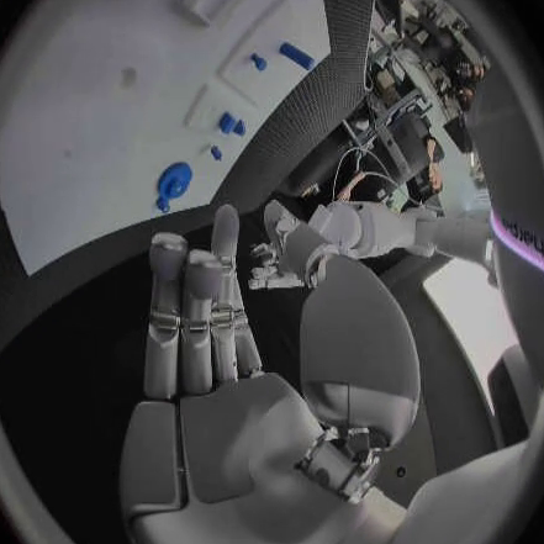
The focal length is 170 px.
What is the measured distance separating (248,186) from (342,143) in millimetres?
1194

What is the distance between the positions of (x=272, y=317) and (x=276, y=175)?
82.4 centimetres

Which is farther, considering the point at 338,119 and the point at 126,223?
the point at 338,119

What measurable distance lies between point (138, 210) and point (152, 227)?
0.076 m

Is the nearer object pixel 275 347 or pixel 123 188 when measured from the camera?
pixel 123 188

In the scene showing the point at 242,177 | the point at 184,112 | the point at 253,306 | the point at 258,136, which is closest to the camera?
the point at 184,112

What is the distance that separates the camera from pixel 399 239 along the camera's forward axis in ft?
1.171

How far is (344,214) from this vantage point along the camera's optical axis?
1.016 ft

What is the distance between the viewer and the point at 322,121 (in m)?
0.451

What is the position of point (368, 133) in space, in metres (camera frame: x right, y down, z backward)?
(0.697, -0.797, -0.919)

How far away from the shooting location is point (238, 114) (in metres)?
0.217

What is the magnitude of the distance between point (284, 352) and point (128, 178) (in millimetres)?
1198

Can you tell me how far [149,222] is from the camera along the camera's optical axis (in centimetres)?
26.3

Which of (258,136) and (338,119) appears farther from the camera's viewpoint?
(338,119)

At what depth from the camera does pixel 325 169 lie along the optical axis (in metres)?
1.446

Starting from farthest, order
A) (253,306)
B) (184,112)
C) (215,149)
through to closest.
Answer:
(253,306)
(215,149)
(184,112)

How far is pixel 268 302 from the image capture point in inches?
49.27

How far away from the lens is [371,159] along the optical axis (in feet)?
3.235

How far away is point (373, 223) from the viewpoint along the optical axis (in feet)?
1.096

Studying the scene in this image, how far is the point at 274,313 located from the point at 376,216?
1.015 m

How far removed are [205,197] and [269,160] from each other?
22.9cm

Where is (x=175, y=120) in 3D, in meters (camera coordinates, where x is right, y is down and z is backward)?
(-0.116, -0.152, -0.149)

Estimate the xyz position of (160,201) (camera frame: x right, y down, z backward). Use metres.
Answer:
(-0.188, -0.098, -0.233)
